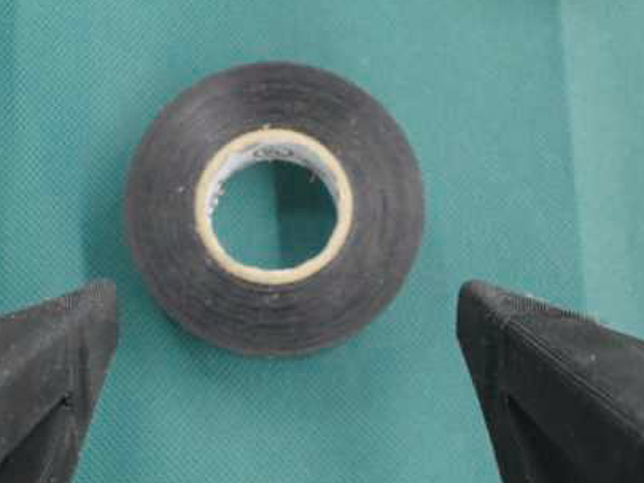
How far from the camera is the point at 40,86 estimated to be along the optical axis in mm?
256

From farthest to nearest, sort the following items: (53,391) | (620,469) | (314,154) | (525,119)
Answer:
(525,119) → (314,154) → (53,391) → (620,469)

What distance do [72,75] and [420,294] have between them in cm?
10.4

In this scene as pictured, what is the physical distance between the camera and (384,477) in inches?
9.51

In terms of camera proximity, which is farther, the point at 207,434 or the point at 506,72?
the point at 506,72

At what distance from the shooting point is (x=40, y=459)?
0.445ft

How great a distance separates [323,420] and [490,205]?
0.222ft

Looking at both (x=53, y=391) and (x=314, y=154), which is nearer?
(x=53, y=391)

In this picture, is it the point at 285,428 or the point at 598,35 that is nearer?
the point at 285,428

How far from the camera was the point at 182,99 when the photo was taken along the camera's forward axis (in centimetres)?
23.7

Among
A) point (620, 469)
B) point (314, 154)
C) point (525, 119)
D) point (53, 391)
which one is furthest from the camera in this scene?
point (525, 119)

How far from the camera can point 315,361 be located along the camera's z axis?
24.6 cm

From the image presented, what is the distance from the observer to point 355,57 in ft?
0.859

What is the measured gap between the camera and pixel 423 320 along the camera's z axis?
0.818 ft

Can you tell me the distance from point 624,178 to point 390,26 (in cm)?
7.0

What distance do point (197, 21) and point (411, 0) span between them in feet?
0.182

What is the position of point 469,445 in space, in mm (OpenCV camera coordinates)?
(35, 49, 244)

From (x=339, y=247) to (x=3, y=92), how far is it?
0.096 meters

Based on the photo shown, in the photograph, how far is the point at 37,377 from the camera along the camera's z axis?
129 millimetres

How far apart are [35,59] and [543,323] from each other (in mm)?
170

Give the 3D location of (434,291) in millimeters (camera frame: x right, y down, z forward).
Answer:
(28, 12, 251)

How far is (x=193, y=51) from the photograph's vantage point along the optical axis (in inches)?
10.23

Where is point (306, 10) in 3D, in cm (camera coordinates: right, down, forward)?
(-0.4, -6.0, 26.4)
